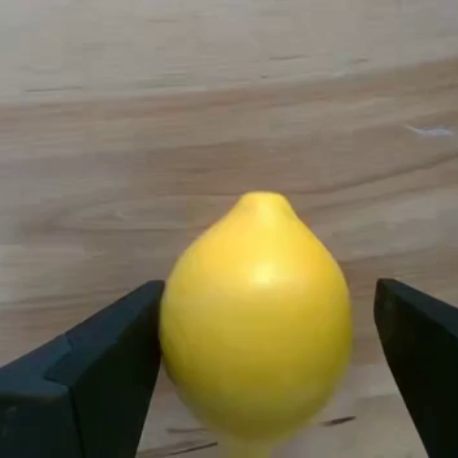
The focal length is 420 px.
From the end effector fingertips to the lemon at (256, 315) it is 1.0 in.
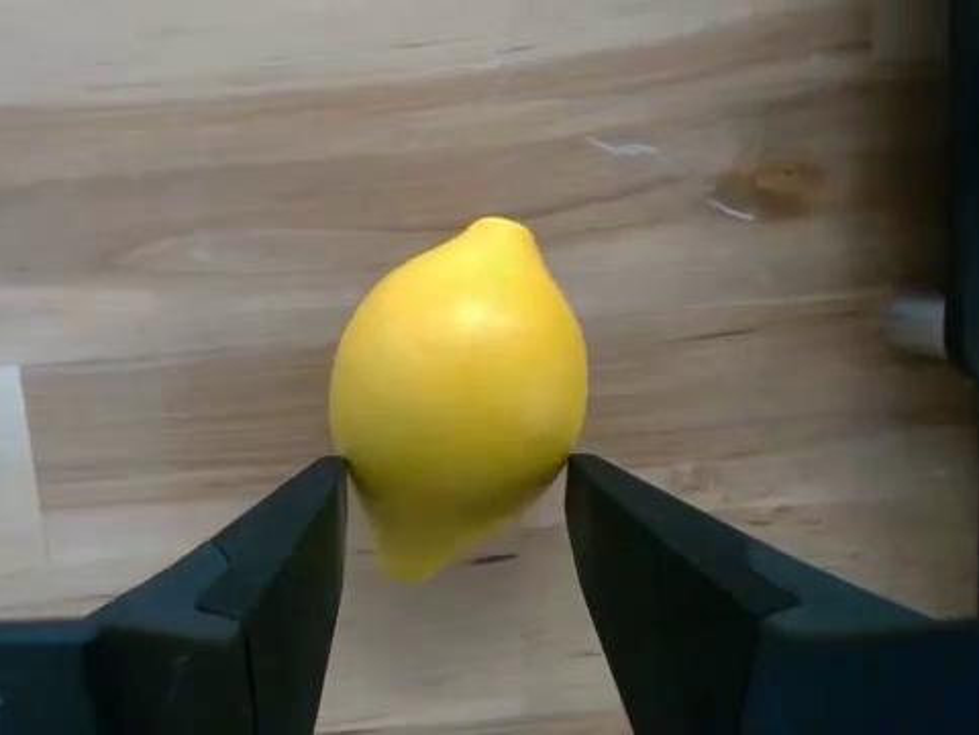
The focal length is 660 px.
From the end effector fingertips to the yellow lemon at (455, 388) it is 0.7 in.
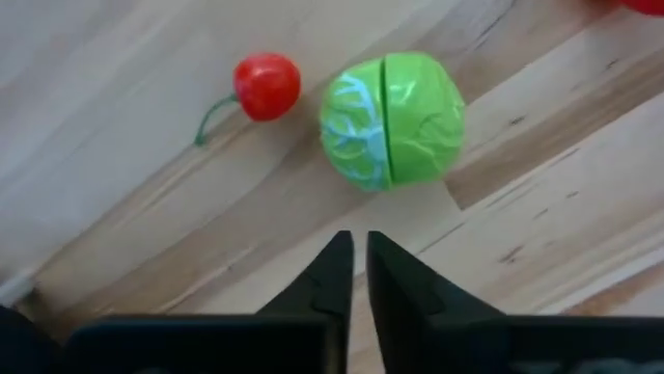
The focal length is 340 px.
From the end effector fingertips to the green lime at (392, 123) it is 1.6 in.
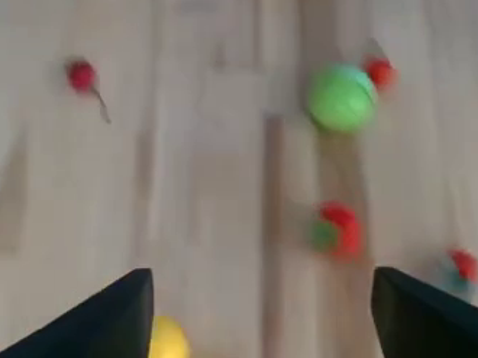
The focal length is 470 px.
From the end effector fingertips to the lime at (342, 97) it is 11.3 in.
